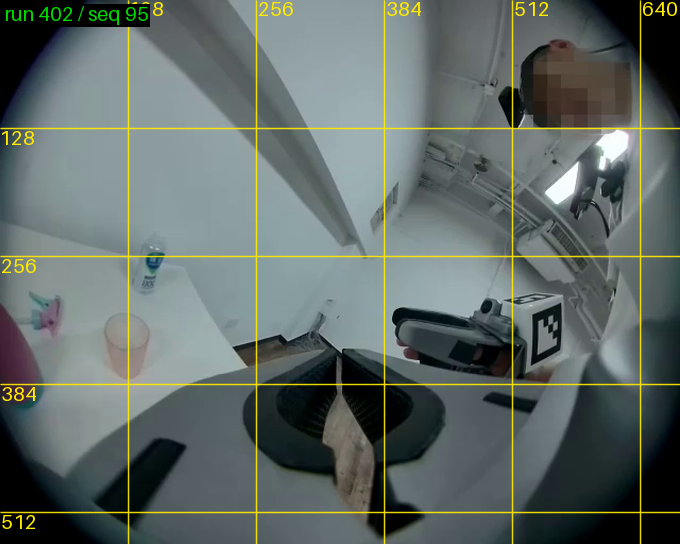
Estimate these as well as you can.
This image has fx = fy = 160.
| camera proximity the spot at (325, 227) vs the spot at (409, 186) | The spot at (325, 227). |
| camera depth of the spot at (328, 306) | 2.16 m. |
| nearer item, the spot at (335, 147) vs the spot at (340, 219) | The spot at (335, 147). |
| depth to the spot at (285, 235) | 0.94 m. |
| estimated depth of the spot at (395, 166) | 1.27 m. |
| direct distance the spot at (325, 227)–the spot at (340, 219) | 0.19 m. |
